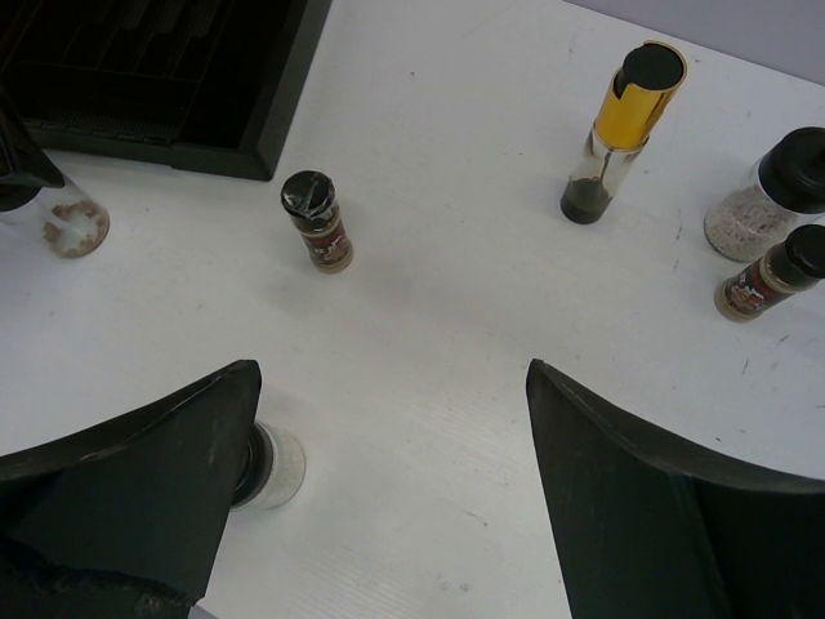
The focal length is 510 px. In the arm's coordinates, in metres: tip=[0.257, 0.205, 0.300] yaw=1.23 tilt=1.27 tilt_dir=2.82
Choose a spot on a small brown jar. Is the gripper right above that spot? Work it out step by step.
Small brown jar: at (768, 277)
Going straight down, the gripper lands at: (425, 467)
Offset right in the picture ≈ 0.263 m
Offset up in the picture ≈ 0.129 m
Picture right, in the arm's axes = (cos(yaw), sin(yaw)) = (cos(1.23), sin(1.23)) = (0.334, 0.942)
Picture up, in the arm's axes = (-sin(yaw), cos(yaw)) = (-0.942, 0.334)
Move = offset right × picture right + offset up × picture up = 0.263 × (0.334, 0.942) + 0.129 × (-0.942, 0.334) = (-0.034, 0.291) m
Goal = tip + move = (0.257, 0.205) + (-0.034, 0.291) = (0.223, 0.496) m
Length of the move = √((-0.034)² + 0.291²) = 0.293 m
Lined up (within 0.02 m)? 0.293 ≥ 0.02, so no
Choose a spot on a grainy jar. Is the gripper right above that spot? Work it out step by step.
Grainy jar: at (780, 194)
Going straight down, the gripper lands at: (425, 467)
Offset right in the picture ≈ 0.272 m
Offset up in the picture ≈ 0.188 m
Picture right, in the arm's axes = (cos(yaw), sin(yaw)) = (cos(1.23), sin(1.23)) = (0.334, 0.942)
Picture up, in the arm's axes = (-sin(yaw), cos(yaw)) = (-0.942, 0.334)
Move = offset right × picture right + offset up × picture up = 0.272 × (0.334, 0.942) + 0.188 × (-0.942, 0.334) = (-0.086, 0.319) m
Goal = tip + move = (0.257, 0.205) + (-0.086, 0.319) = (0.171, 0.524) m
Length of the move = √((-0.086)² + 0.319²) = 0.330 m
Lined up (within 0.02 m)? 0.330 ≥ 0.02, so no
